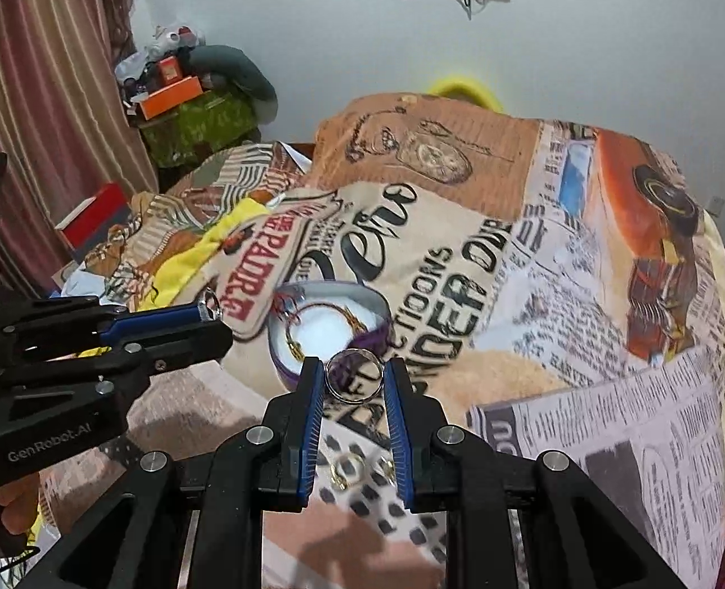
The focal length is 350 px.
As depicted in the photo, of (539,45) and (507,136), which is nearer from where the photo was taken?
(507,136)

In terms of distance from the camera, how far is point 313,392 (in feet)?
0.325

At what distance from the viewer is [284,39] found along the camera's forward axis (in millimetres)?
1238

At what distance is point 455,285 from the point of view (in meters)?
0.314

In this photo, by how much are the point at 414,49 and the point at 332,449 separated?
139.3 centimetres

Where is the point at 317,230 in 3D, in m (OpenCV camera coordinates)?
(-0.049, -0.070, 0.372)

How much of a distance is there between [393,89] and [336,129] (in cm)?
87.9

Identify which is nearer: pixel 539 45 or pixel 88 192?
pixel 539 45

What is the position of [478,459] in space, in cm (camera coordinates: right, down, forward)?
(2.7, 3.8, 7.0)

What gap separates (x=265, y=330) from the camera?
1.003ft

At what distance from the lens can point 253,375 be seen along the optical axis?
273 mm

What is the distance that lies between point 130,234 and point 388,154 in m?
0.748

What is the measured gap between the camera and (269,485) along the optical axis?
67mm

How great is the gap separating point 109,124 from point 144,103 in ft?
1.296

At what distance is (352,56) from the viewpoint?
1211 mm

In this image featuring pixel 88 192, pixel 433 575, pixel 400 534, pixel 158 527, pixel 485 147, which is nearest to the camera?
pixel 158 527

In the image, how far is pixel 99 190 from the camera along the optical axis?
0.958 metres

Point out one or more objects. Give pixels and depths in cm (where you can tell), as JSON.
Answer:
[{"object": "newspaper-print blanket", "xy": [612, 418], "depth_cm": 21.5}, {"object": "plain silver ring", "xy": [353, 382]}]
